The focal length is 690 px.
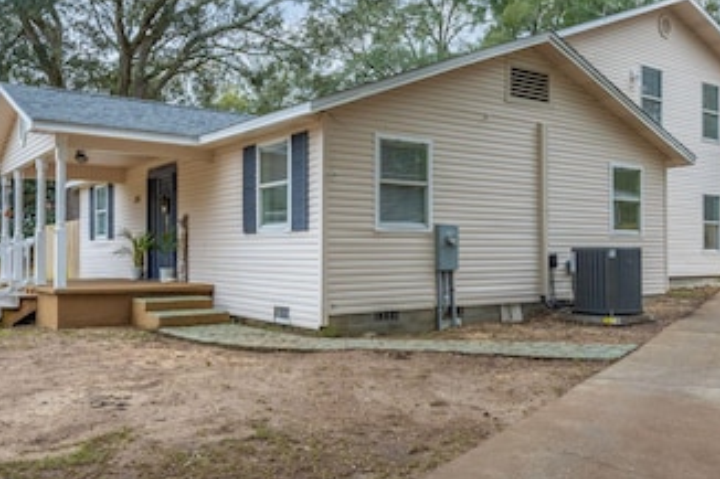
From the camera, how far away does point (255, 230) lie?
999 centimetres

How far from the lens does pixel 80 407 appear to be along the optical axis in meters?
5.27

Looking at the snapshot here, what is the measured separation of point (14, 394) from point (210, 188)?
19.7ft

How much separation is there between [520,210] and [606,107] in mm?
2747

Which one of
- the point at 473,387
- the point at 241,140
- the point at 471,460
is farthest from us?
the point at 241,140

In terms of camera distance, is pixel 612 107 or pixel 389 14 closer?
pixel 612 107

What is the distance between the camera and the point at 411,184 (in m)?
9.37

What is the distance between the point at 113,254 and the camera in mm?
14990

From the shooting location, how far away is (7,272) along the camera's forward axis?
38.9 ft

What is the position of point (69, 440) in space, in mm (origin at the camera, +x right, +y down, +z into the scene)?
(-1812, 1257, 4394)

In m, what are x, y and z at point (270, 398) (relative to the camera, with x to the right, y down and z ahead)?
(-0.70, 1.25, 5.48)

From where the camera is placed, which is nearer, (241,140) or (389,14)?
(241,140)

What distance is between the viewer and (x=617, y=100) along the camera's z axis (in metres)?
11.2

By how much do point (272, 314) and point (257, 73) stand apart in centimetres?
1662

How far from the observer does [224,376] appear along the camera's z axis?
6.42 metres

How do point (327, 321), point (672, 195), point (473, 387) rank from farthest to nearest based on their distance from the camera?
1. point (672, 195)
2. point (327, 321)
3. point (473, 387)

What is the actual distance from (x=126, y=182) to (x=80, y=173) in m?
0.89

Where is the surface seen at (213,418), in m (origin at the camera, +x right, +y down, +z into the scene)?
(-1.03, 1.26, 4.89)

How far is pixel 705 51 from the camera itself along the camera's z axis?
55.5ft

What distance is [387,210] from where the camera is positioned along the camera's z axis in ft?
30.2

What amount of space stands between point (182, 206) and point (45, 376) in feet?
19.8

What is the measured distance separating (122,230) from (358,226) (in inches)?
299

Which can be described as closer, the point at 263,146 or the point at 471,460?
the point at 471,460
